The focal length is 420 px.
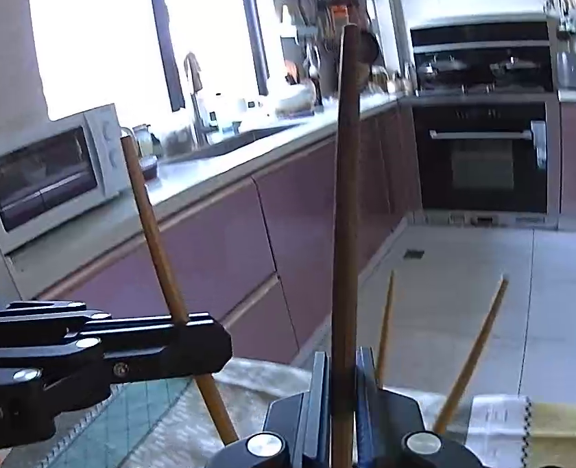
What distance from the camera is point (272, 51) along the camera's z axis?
2.316m

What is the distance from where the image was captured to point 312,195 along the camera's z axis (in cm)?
153.1

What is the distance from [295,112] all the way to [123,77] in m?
0.901

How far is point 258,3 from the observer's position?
2.218m

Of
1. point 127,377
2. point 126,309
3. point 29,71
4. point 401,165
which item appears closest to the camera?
point 127,377

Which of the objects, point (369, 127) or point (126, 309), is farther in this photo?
point (369, 127)

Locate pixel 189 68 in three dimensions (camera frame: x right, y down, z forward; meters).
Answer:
(-0.371, -0.607, 1.437)

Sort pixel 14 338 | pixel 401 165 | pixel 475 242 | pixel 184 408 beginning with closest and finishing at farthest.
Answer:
pixel 14 338 → pixel 184 408 → pixel 475 242 → pixel 401 165

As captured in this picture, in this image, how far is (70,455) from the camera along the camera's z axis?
0.354 meters

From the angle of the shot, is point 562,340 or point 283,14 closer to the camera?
point 562,340

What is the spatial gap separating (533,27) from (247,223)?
2127mm

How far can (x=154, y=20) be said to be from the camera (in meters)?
1.673

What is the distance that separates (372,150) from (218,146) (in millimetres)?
801

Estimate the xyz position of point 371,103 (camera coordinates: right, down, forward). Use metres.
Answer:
(0.421, -0.683, 2.096)

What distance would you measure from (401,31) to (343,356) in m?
2.908

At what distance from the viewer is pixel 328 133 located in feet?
5.245

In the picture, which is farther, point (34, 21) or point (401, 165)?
point (401, 165)

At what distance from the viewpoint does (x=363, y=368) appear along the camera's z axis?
106 millimetres

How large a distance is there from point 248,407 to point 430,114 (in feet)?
7.060

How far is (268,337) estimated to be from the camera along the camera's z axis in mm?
1292

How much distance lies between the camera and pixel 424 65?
232.6cm

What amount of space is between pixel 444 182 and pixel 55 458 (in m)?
2.330

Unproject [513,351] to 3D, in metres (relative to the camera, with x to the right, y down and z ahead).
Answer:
(0.805, 0.420, 1.316)
